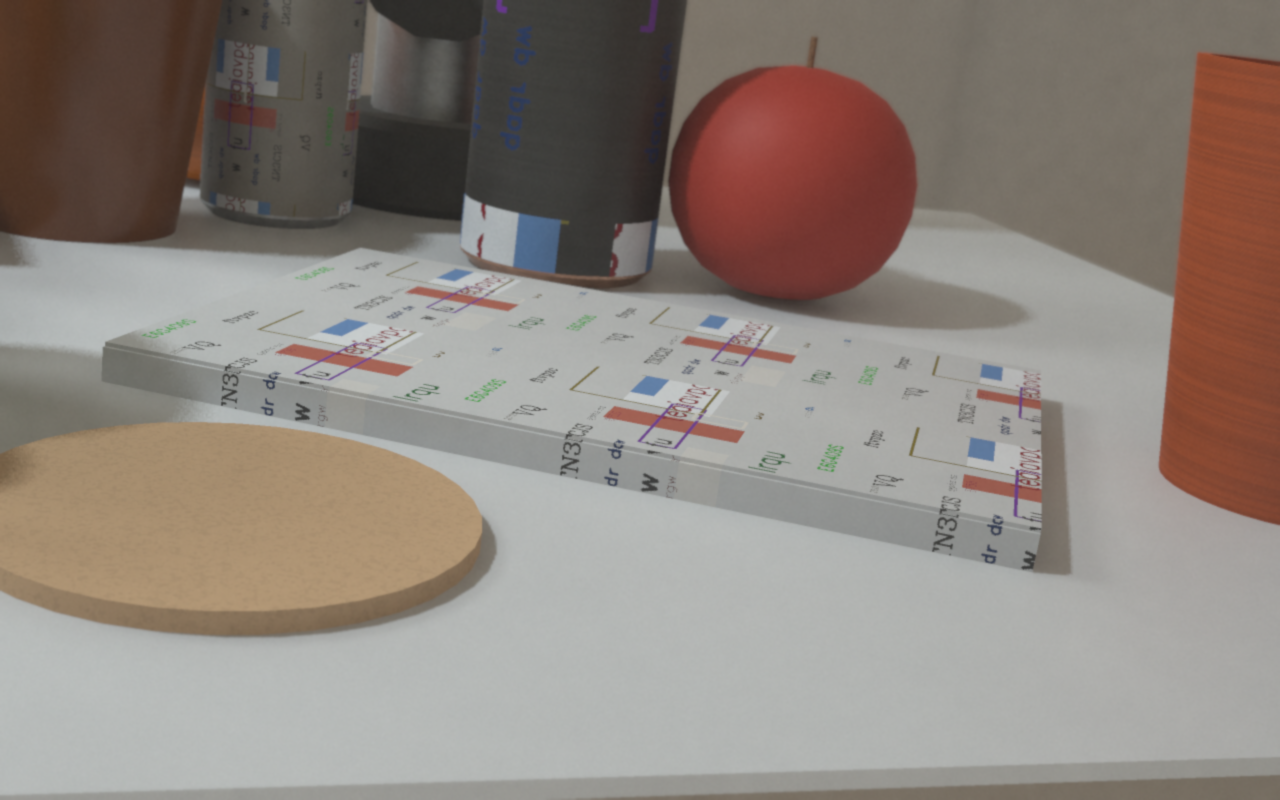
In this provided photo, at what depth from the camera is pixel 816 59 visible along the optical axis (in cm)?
396.2

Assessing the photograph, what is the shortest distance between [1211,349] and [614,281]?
0.681ft

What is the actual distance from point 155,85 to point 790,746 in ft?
1.090

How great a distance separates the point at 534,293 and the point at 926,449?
0.477 feet

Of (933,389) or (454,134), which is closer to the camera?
(933,389)

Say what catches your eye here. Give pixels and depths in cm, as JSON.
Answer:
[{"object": "book", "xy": [625, 397], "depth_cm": 36.5}]

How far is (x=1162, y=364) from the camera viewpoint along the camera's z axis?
0.517 m

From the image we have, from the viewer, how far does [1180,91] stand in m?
3.870

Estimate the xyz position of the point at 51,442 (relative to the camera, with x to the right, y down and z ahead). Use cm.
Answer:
(-11.3, 0.8, 30.2)

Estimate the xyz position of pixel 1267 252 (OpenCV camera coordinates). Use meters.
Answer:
(0.140, -0.033, 0.350)

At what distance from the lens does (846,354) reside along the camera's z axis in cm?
43.4

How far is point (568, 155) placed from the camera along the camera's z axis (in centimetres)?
49.7

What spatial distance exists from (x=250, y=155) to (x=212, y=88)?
2.7 cm

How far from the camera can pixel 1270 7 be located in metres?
3.680

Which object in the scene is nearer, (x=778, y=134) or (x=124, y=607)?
(x=124, y=607)

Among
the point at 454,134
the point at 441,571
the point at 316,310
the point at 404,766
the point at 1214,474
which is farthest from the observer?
the point at 454,134

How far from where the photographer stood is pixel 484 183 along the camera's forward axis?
511mm

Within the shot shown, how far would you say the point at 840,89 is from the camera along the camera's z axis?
0.508 meters
